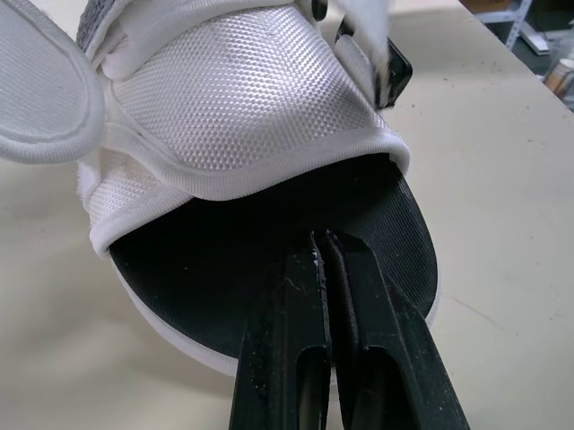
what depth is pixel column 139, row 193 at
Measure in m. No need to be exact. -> 0.10 meters
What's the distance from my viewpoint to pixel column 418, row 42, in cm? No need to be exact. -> 23 centimeters
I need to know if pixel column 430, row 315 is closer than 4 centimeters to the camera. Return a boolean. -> false
